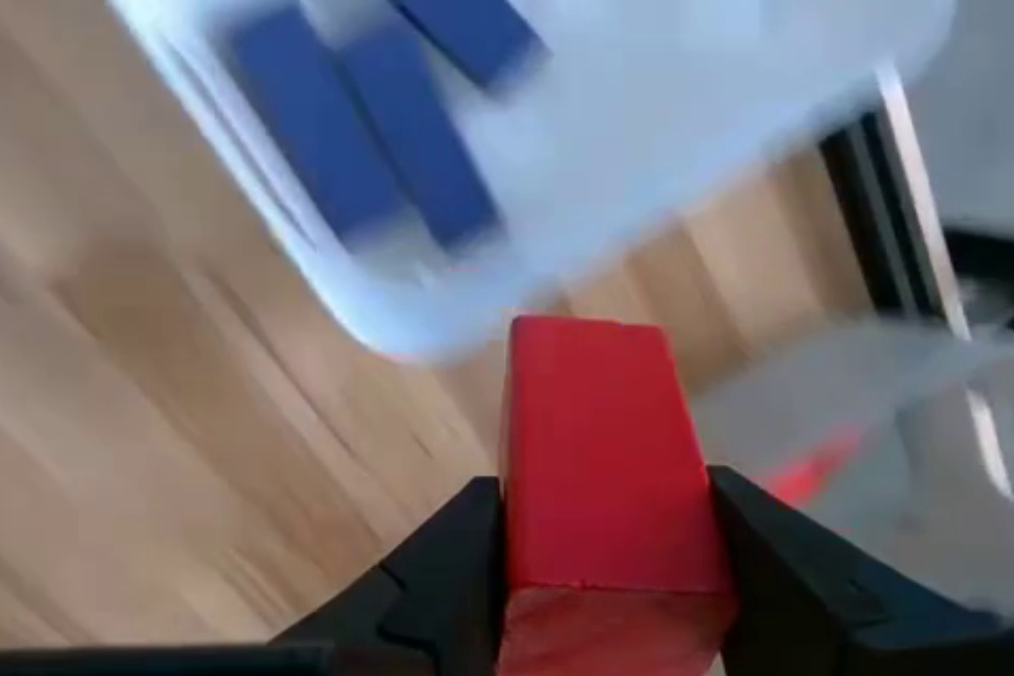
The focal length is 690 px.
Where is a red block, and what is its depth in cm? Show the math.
Location: (600, 511)
Edge pixels: (507, 510), (716, 518)
Span in pixels = √((716 - 507)² + (518 - 510)²) = 209 px
Actual span ≈ 2.7 cm
Distance from the camera = focal length × actual span / span in pixels = 690 × 2.7 / 209 = 8.9 cm
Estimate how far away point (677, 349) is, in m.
0.299
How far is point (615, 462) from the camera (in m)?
0.096
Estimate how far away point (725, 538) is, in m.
0.087
